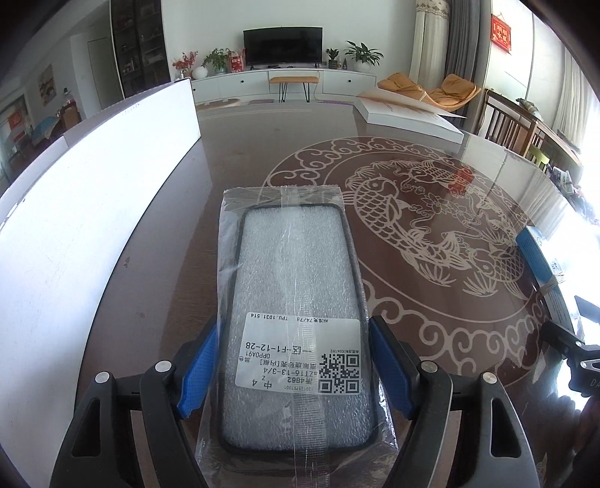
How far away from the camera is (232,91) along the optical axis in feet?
6.71

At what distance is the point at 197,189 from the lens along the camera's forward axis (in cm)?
20.3

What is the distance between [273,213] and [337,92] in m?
2.67

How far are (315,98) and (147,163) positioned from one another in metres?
2.59

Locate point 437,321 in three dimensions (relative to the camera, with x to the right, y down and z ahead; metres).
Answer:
(0.088, 0.038, 0.118)

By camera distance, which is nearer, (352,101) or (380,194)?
(380,194)

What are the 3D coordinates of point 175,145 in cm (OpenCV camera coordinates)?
(-14.1, -13.6, 22.4)

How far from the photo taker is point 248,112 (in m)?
0.36

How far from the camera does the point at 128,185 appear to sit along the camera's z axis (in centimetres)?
15.2

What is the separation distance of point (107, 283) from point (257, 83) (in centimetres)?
269.7

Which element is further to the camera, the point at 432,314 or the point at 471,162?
the point at 471,162

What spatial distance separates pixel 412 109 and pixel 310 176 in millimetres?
363

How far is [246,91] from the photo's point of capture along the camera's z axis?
2.04 m

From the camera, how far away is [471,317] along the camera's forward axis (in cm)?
11.7

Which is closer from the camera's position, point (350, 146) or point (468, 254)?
point (468, 254)

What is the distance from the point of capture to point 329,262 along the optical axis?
4.90 inches

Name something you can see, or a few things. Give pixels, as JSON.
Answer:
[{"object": "clear plastic bag", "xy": [296, 300]}, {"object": "tall white board", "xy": [93, 195]}]

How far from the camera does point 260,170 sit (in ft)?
0.72
